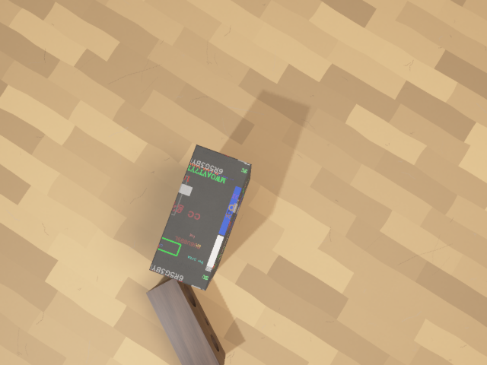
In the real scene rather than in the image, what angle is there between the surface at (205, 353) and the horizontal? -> Approx. 0°.
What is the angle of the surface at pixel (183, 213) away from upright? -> Approx. 90°.
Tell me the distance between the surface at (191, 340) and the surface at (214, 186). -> Approx. 142 millimeters.
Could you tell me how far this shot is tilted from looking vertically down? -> Approx. 5°.
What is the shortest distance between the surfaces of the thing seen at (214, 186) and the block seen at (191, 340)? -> Approx. 11 millimeters.
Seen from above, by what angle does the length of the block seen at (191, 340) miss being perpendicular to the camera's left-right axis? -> Approx. 23°.
